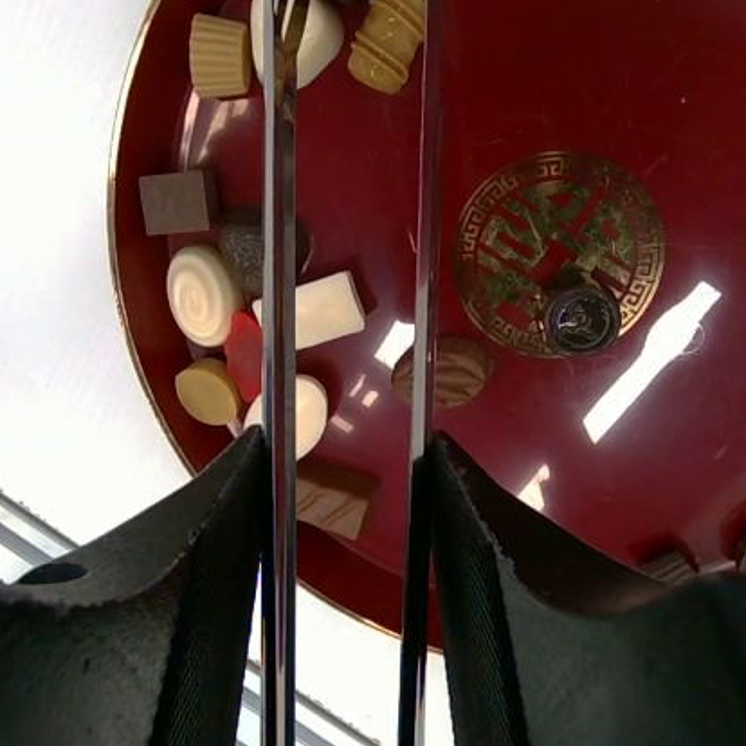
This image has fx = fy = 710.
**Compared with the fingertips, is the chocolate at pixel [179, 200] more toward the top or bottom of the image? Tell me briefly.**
The chocolate at pixel [179, 200] is nearer the top of the image than the fingertips.

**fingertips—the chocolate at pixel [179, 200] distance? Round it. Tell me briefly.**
Looks like 13 cm.

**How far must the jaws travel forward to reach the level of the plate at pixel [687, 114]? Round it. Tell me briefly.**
Approximately 12 cm.

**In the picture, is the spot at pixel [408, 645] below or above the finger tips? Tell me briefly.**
The spot at pixel [408, 645] appears below the finger tips in the picture.

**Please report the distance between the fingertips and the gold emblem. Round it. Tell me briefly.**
That's about 13 cm.

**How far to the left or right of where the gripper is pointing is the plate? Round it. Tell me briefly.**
From here, 10 cm to the right.

